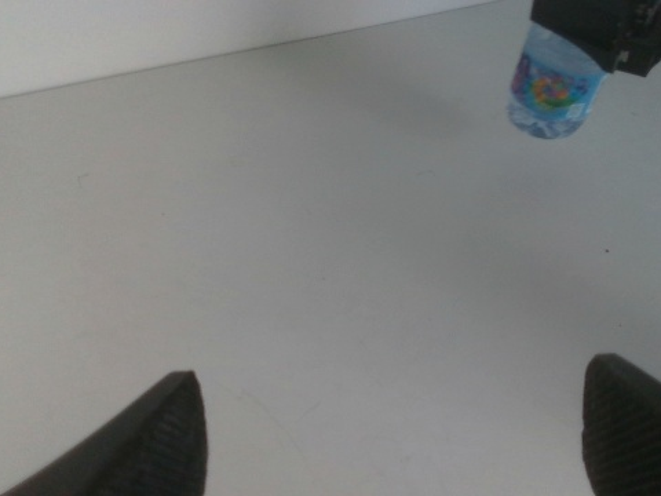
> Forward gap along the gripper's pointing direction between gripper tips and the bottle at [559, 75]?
13.2 inches.
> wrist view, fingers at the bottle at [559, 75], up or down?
Up.
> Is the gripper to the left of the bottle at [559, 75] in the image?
Yes.
